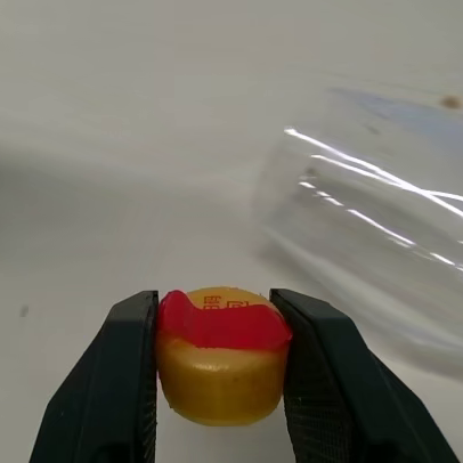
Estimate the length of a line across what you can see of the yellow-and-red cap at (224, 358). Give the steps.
Real span ≈ 2.7 cm
Opposite edges: (224, 287), (224, 425)
Span in the image = 425 - 287 = 138 px
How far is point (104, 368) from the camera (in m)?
0.07
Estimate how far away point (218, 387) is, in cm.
7.6
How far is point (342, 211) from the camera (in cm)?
20.3
